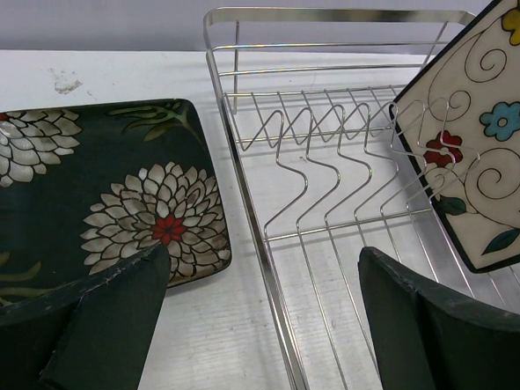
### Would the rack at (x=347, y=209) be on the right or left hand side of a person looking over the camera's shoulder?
Right

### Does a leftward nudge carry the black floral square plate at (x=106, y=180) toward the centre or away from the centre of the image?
Away from the centre

